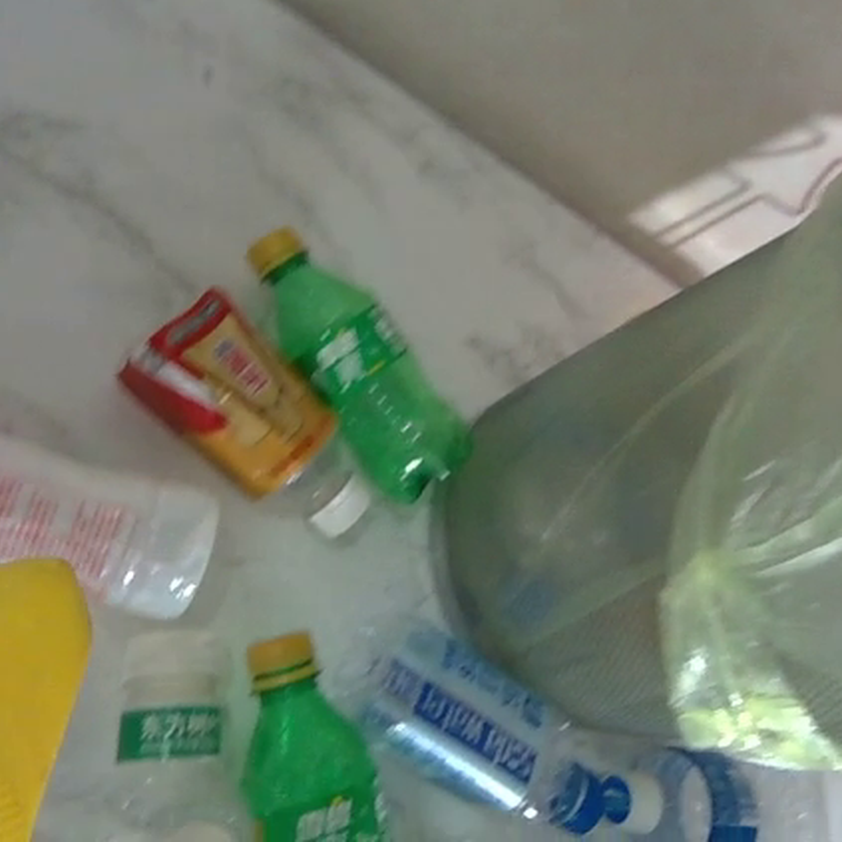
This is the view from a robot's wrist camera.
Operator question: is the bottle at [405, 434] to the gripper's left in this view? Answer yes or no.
yes
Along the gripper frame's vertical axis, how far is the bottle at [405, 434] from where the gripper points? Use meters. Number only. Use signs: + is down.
0.164
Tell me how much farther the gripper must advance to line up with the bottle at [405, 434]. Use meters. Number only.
0.270
